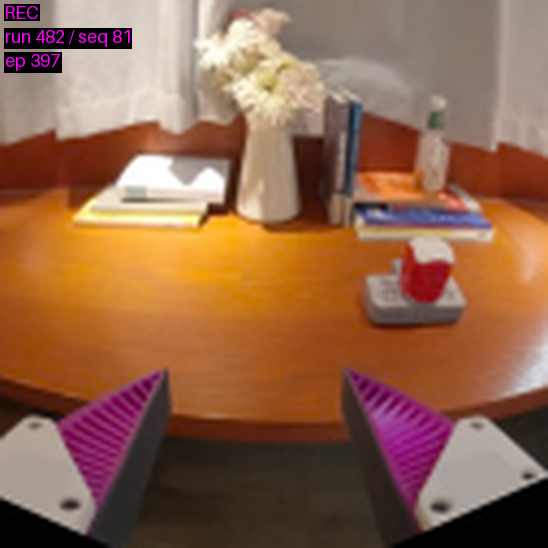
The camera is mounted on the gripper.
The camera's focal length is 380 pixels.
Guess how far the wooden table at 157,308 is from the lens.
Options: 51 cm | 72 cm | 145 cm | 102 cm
51 cm
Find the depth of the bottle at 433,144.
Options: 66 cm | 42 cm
66 cm
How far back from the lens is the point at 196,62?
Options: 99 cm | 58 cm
58 cm
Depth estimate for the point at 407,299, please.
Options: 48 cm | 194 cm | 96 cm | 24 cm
48 cm
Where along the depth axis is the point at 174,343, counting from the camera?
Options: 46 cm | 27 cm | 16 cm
46 cm
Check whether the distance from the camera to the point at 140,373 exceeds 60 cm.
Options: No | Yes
No
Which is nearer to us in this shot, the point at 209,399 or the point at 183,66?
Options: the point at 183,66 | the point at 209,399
the point at 209,399
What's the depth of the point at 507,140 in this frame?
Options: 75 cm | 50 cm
75 cm
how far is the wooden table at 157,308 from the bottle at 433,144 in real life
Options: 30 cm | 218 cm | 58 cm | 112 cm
58 cm
